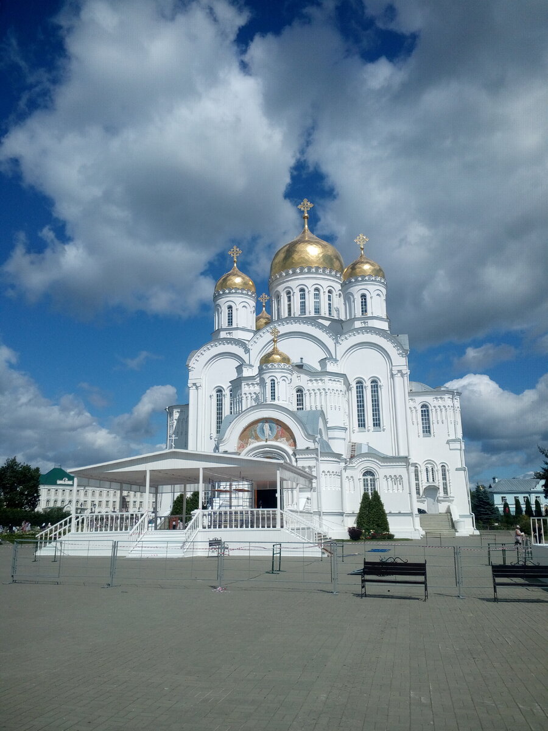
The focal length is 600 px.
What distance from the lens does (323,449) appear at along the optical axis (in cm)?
3158

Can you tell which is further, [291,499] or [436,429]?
[436,429]

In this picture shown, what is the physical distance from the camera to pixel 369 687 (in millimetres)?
5652

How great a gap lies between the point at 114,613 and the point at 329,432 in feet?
84.7

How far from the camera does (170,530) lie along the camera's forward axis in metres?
21.8

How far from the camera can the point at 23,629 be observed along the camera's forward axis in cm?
826

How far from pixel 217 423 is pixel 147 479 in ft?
54.3

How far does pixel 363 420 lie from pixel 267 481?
9.47 m

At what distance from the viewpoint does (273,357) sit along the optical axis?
3481cm

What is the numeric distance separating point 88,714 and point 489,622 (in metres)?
6.12

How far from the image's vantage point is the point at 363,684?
18.8 feet

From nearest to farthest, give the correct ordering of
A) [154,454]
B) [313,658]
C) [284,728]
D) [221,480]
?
[284,728] < [313,658] < [154,454] < [221,480]

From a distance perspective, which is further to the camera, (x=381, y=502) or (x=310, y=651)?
(x=381, y=502)

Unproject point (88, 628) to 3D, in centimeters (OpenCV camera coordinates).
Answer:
(-258, 367, 830)

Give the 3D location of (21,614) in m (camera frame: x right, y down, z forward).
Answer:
(-3.98, 3.93, 9.38)

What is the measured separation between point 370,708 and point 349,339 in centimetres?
3410

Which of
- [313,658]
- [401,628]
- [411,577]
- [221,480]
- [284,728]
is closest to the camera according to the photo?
[284,728]

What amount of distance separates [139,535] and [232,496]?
9492 millimetres

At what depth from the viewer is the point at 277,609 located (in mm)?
9883

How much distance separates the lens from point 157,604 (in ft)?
34.1

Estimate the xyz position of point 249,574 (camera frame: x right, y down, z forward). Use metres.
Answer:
(-0.61, 5.14, 14.64)

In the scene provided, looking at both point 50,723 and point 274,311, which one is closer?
point 50,723

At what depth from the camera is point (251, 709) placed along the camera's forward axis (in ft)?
16.6
